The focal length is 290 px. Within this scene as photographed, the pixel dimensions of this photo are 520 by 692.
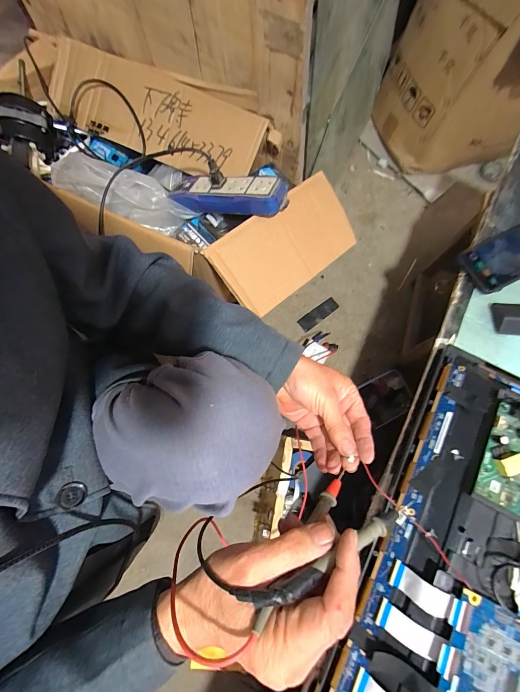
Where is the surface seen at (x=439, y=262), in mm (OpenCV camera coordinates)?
(404, -188, 643)

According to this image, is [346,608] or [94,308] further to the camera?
[94,308]

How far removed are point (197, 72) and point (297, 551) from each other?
0.648m

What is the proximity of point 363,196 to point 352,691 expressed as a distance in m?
0.969

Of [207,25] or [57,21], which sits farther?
[57,21]

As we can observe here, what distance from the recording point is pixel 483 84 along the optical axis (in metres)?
0.597

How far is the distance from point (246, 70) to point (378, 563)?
682 mm

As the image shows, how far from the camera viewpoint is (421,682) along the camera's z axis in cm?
27.7

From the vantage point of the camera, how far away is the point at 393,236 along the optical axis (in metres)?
0.804

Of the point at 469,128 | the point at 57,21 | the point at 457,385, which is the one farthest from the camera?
the point at 469,128

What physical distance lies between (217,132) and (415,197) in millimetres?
626

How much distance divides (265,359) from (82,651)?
267 mm

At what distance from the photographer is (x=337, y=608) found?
17.6 centimetres

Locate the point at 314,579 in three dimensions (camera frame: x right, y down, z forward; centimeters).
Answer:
(3.7, 15.7, 19.6)

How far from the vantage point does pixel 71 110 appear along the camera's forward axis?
1.679ft

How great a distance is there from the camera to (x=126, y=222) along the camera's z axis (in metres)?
0.434

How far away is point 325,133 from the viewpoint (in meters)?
0.601

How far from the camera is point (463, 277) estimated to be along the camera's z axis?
0.450 meters

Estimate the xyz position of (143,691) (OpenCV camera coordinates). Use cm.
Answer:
(-8.1, 24.3, 20.9)

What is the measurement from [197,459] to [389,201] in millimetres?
904

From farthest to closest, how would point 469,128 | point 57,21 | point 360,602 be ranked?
point 469,128, point 57,21, point 360,602

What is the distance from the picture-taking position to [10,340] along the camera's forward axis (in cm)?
20.3
